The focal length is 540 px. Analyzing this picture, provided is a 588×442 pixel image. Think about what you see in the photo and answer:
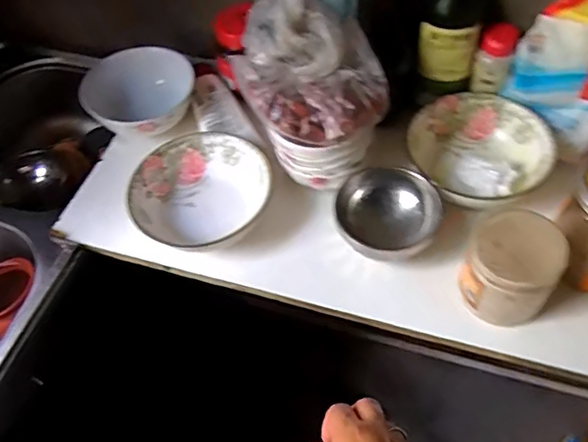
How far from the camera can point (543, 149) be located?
0.63 metres

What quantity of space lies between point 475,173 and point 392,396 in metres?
0.70

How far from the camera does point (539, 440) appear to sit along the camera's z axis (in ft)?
3.92

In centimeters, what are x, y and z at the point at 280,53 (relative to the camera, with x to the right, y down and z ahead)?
(-1.4, -17.1, 55.3)

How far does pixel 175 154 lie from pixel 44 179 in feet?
1.14

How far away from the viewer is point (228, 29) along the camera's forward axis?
68.5cm

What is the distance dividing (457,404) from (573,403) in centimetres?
24.3

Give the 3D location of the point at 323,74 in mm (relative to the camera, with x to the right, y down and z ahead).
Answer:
(31, -151, 560)

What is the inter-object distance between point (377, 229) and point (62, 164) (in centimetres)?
59.1

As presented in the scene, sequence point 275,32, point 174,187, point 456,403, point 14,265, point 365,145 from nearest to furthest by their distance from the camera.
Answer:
point 275,32 < point 365,145 < point 174,187 < point 14,265 < point 456,403

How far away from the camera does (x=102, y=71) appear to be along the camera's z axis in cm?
75.5

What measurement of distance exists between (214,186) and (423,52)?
30.1 cm

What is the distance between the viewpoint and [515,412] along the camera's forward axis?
1219 millimetres

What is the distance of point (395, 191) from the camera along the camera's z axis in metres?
0.61

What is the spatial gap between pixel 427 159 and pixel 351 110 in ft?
0.54

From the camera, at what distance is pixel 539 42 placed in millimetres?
622

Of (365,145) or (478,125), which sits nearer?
(365,145)

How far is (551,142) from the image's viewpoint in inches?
24.70

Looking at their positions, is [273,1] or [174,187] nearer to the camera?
[273,1]

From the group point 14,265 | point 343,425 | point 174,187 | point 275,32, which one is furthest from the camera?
point 14,265

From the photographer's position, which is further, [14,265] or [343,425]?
[14,265]

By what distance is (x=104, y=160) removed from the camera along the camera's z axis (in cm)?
73.3

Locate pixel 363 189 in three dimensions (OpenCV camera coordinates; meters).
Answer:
(0.078, -0.036, 0.604)
